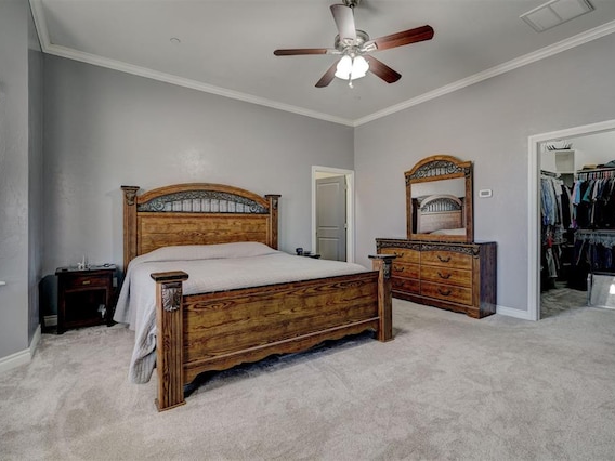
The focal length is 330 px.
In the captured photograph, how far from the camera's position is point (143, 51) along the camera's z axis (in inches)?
143

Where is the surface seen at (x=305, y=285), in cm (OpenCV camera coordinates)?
(-1, 44, 266)

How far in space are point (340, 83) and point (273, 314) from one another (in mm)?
3279

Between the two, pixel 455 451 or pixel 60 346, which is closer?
pixel 455 451

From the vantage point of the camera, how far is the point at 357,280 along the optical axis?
117 inches

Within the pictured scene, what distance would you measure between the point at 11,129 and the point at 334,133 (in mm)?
4377

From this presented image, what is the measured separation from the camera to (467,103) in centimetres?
434

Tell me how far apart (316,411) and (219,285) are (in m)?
1.00

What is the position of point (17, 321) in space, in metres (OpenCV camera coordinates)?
(-2.20, 0.69, 2.55)

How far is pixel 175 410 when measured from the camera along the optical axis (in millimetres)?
1961

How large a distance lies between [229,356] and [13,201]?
2.00 meters

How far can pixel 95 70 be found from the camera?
12.4ft

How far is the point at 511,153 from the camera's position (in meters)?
3.92

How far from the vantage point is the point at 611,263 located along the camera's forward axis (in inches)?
199

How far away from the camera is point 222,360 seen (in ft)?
7.36

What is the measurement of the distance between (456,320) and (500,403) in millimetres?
1800

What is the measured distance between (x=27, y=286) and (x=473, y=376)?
342 cm

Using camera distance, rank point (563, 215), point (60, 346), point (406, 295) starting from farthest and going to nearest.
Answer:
point (563, 215)
point (406, 295)
point (60, 346)

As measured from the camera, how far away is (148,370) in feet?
7.14

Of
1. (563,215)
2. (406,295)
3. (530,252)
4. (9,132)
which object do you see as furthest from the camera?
(563,215)

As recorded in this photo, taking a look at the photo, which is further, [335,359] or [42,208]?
[42,208]

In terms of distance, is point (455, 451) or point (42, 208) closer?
point (455, 451)

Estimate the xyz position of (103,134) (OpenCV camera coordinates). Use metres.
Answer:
(-2.33, -1.10, 3.84)
